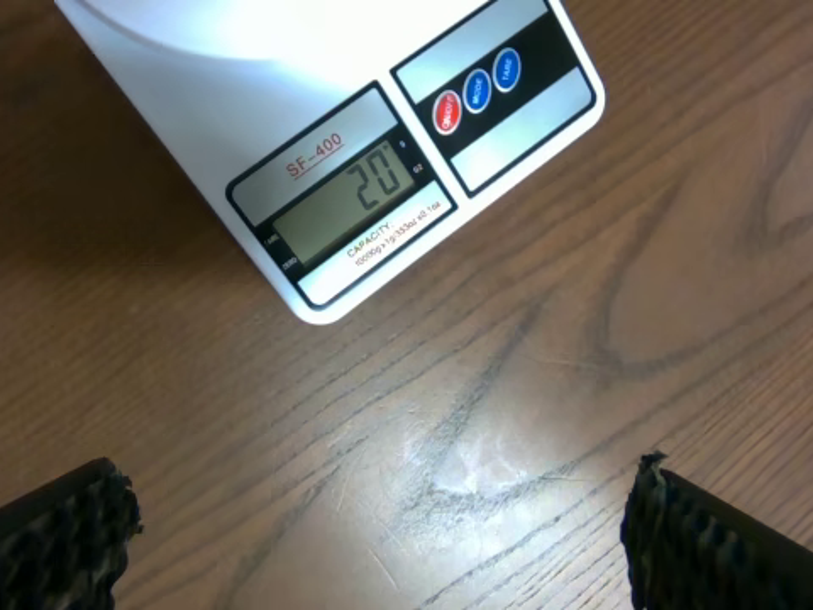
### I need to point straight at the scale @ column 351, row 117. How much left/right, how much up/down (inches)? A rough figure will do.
left: 0 inches; up: 2 inches

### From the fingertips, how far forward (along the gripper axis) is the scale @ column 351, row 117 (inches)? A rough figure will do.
5 inches

